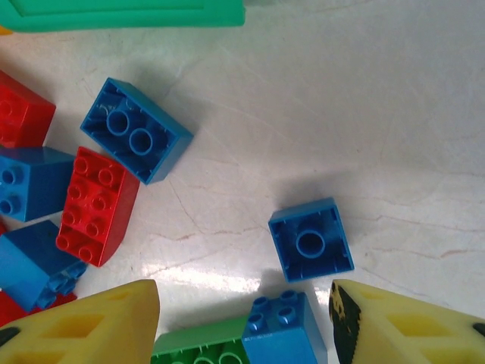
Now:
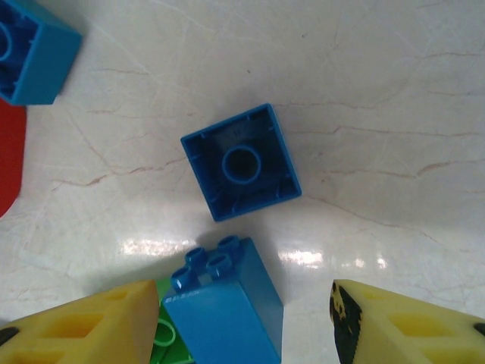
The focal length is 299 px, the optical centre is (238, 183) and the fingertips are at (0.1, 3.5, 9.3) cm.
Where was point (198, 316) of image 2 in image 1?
[269, 354]
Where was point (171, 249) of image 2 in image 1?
[239, 296]
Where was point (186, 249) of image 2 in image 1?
[251, 296]
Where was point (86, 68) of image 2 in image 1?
[191, 156]
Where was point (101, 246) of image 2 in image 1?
[182, 288]
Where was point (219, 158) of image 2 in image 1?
[294, 237]
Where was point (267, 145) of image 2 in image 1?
[330, 231]
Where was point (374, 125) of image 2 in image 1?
[408, 217]
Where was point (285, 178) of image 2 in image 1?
[341, 256]
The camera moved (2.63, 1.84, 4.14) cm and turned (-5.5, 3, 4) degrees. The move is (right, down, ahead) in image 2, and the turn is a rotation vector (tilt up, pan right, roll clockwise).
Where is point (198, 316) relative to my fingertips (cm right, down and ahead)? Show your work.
Same point in image 1: (269, 354)
Lens distortion: small
Corrected for the turn = (269, 354) rotated by (5.5, -3, -4) degrees = (262, 315)
Shift in x = 262 − 198 = 64 px
Pixels from centre = 262 − 238 = 24 px
Depth = (focal length × move right − pixels from centre × move ahead) / shift = (299 × 2.63 − 24 × 4.14) / 64 = (786.37 − 99.36) / 64 = 687.01 / 64 = 10.7 cm
Right of the camera = (x − centre x) × depth / focal length = (198 − 238) × 10.7 / 299 = -1.4 cm
Down from the camera = (y − centre y) × depth / focal length = (316 − 183) × 10.7 / 299 = 4.8 cm
From the fingertips = (right, down, depth) − fingertips = (-1.4, 4.8, 10.7) − (0.1, 3.5, 9.3) = (-1.5, 1.3, 1.4) cm
Is that point where the fingertips would close? maybe
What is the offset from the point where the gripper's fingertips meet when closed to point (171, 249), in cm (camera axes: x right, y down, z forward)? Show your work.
Same point in image 1: (239, 296)
Lens distortion: small
Corrected for the turn = (239, 296) rotated by (5.5, -3, -4) degrees = (230, 265)
Shift in x = 230 − 171 = 59 px
Pixels from centre = 230 − 238 = -8 px
Depth = (focal length × move right − pixels from centre × move ahead) / shift = (299 × 2.63 − (-8) × 4.14) / 59 = (786.37 − (-33.12)) / 59 = 819.49 / 59 = 13.9 cm
Right of the camera = (x − centre x) × depth / focal length = (171 − 238) × 13.9 / 299 = -3.1 cm
Down from the camera = (y − centre y) × depth / focal length = (249 − 183) × 13.9 / 299 = 3.1 cm
From the fingertips = (right, down, depth) − fingertips = (-3.1, 3.1, 13.9) − (0.1, 3.5, 9.3) = (-3.2, -0.4, 4.6) cm
Is that point where the fingertips would close? no
